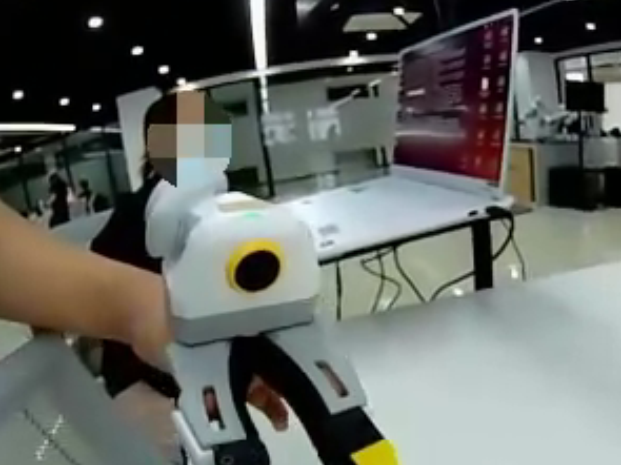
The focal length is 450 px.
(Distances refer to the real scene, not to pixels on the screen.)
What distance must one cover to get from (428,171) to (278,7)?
4514mm

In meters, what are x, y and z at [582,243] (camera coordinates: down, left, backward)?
(-0.015, -2.362, -3.422)

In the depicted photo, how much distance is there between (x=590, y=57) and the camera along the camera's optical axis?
5.00 meters

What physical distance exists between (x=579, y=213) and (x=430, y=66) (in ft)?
15.44

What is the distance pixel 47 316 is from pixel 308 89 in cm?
574.4

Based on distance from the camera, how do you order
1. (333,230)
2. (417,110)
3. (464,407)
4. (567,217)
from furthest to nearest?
(567,217)
(417,110)
(333,230)
(464,407)

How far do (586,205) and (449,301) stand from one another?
4874 mm

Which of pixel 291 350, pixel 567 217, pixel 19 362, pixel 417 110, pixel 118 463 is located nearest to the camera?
pixel 291 350

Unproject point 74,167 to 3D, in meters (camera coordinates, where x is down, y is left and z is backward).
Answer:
(-1.009, 3.115, -5.372)

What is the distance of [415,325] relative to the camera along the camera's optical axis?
1.850 feet

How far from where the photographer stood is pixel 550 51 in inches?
208.85

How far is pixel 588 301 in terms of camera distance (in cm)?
53.8

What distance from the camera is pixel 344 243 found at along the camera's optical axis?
0.48 m

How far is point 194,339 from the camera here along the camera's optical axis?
0.687 feet

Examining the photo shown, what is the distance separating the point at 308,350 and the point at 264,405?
0.07m

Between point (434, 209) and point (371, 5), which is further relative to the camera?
point (371, 5)

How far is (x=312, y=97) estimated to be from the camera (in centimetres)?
568.9

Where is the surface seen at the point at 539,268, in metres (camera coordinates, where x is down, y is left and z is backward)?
(0.201, -1.677, -2.979)

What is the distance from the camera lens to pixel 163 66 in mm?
5332

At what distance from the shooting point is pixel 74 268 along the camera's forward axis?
0.28 metres

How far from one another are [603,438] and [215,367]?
313 millimetres

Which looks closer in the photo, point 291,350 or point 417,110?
point 291,350

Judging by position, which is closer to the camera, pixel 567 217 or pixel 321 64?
pixel 567 217
